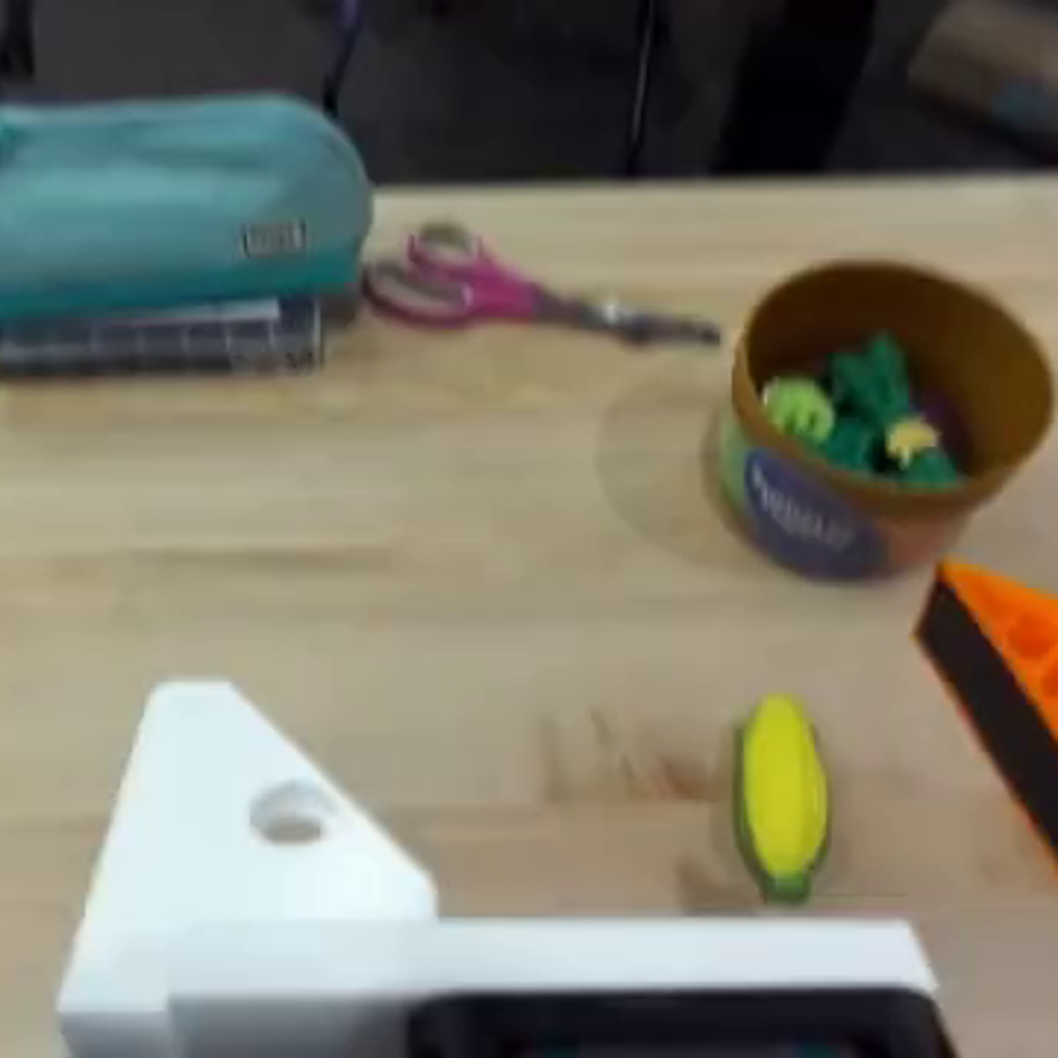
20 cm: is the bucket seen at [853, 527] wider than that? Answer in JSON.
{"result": false}

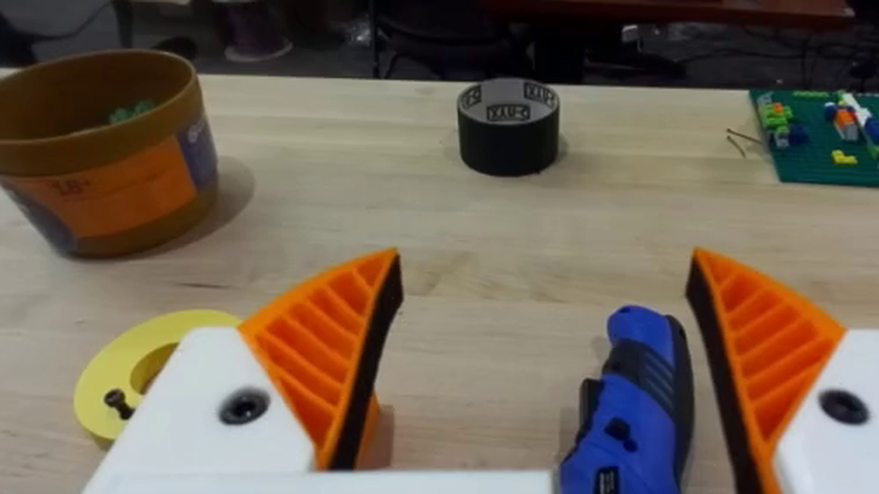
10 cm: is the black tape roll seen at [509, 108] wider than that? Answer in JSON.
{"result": false}

